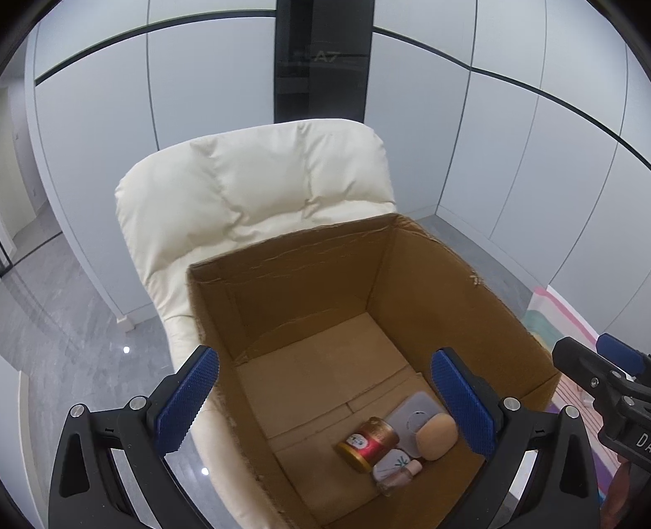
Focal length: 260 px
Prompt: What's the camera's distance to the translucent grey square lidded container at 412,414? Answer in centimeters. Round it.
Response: approx. 29 cm

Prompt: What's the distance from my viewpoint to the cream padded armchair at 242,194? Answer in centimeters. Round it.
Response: approx. 40 cm

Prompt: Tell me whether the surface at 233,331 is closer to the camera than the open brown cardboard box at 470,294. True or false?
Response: false

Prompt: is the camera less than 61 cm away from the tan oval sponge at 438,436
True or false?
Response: true

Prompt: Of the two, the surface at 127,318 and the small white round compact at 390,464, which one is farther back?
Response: the surface at 127,318

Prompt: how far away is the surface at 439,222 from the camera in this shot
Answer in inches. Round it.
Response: approx. 61 in

